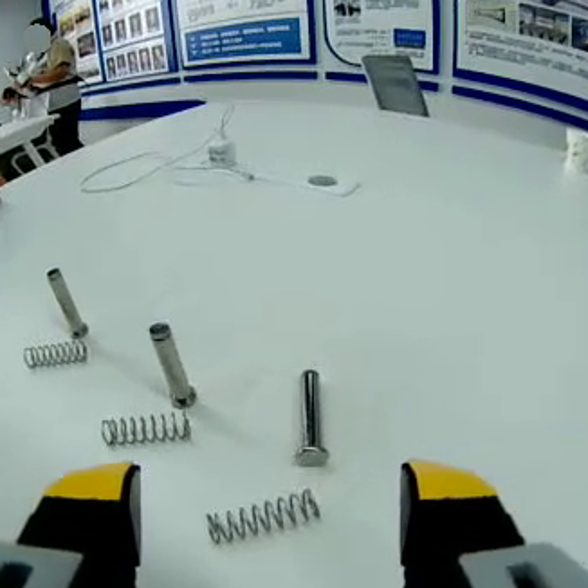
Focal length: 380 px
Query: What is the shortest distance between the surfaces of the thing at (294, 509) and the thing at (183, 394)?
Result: Roughly 3 in.
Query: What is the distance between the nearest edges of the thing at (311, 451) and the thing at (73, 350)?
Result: Roughly 6 in.
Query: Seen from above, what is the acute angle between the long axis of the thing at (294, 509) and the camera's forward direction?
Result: Roughly 73 degrees.
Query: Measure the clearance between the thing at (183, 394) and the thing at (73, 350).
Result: Roughly 3 in.
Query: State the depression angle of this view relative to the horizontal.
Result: Roughly 38 degrees.
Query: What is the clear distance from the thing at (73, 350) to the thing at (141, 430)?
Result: Roughly 3 in.
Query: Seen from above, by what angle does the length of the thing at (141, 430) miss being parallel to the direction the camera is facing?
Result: Roughly 79 degrees.
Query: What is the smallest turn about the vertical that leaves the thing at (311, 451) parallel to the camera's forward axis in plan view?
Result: Roughly 1 degree.
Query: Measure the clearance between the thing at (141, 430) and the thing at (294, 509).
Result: Roughly 2 in.
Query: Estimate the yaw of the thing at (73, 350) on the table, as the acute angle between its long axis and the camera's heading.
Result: Roughly 76 degrees.
